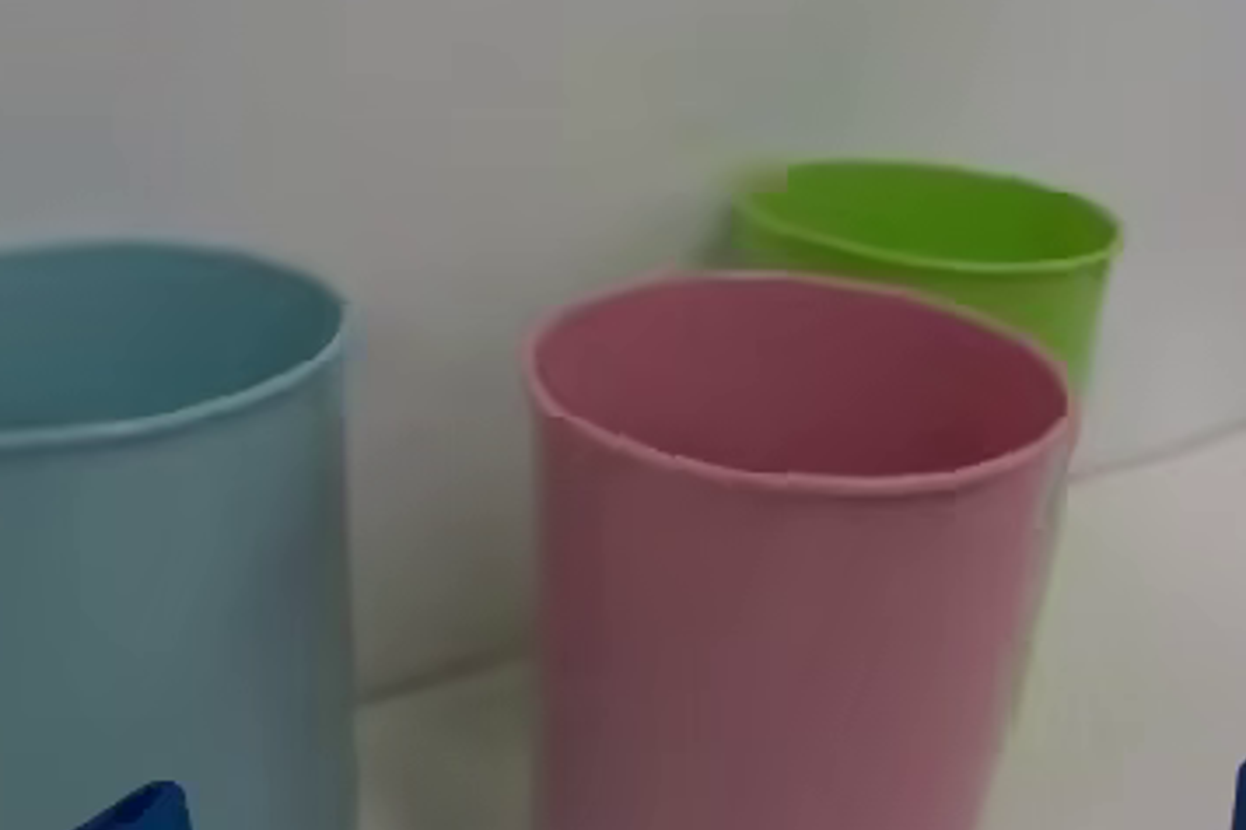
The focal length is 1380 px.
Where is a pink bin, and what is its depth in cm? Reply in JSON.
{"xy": [796, 681], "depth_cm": 36.6}
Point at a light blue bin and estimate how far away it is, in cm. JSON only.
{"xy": [113, 642], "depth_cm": 36.8}
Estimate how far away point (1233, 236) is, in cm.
83.8
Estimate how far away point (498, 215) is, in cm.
56.3
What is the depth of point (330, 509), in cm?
42.1
